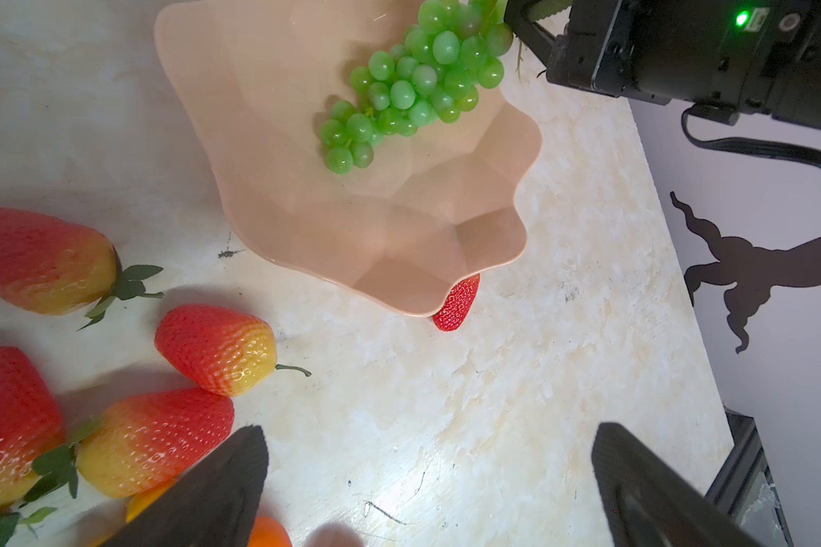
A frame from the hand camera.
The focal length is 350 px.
Tell me whether the jaws would still fall short of the small strawberry at [219, 344] once pushed 10 centimeters along their axis. Yes or no?
=> No
Relative to the hand, does the fruit bowl at [392, 229] fall on the left or right?
=> Hmm, left.
Are you pointing at the small strawberry at [219, 344] closely enough that the miss is under 5 centimeters? Yes or no?
=> No
What's the approach-axis offset to the fruit bowl at [392, 229] from the fingertips?
=> 17.7 centimeters.
